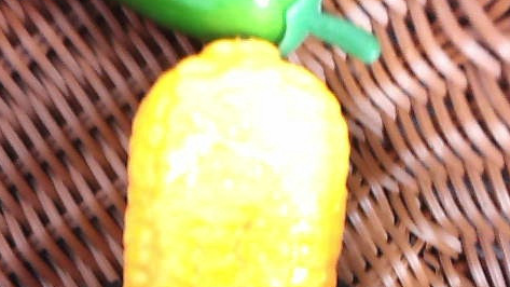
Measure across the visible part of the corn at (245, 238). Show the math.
Physical size ≈ 4.3 cm
Endpoints: (124, 232), (340, 243)
Apparent size = sqrt((340 - 124)^2 + (243 - 232)^2) = 216 px
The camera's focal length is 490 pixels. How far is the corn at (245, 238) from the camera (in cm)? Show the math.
Depth = focal length * physical size / apparent size = 490 * 4.3 / 216 = 9.8 cm
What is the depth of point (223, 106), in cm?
9.1
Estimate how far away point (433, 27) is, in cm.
11.1
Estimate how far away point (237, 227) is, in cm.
9.0
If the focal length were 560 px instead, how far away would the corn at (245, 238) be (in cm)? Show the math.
Depth = focal length * physical size / apparent size = 560 * 4.3 / 216 = 11.1 cm
